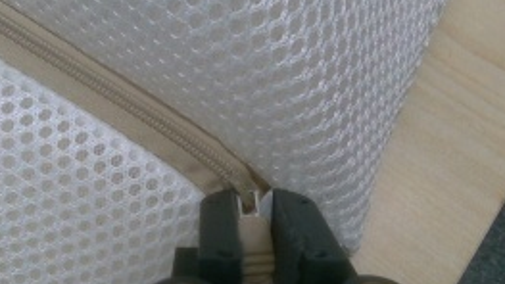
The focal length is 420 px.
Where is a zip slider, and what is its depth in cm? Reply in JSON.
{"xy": [252, 219], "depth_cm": 9.6}
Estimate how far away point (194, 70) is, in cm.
10.5
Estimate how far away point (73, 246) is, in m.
0.10
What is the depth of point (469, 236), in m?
0.13
